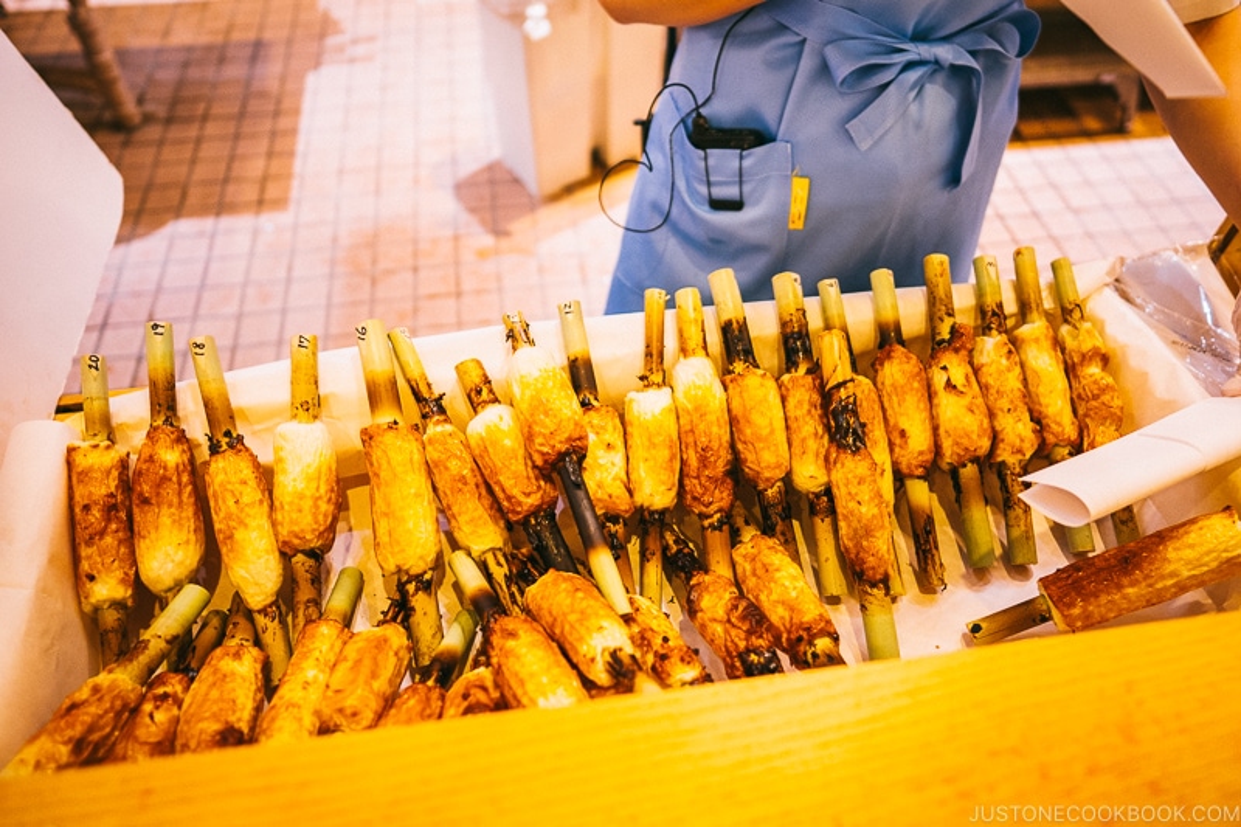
Question: What size is the fish cake on stick seen at <242, 511> along its longest edge? Answer in a sentence.
Answer: It's about 19.5 centimetres long.

Question: Can I get the width of the fish cake on stick seen at <242, 511>? Answer in a sentence.
Answer: My estimate is 3.3 centimetres.

